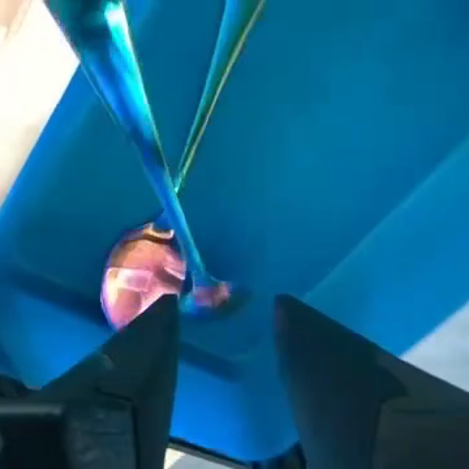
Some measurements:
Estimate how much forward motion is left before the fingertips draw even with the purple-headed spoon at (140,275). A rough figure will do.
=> ~9 centimetres
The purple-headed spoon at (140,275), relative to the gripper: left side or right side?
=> left
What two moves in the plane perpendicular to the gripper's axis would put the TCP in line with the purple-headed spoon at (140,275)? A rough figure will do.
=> left by 3 centimetres; down by 3 centimetres
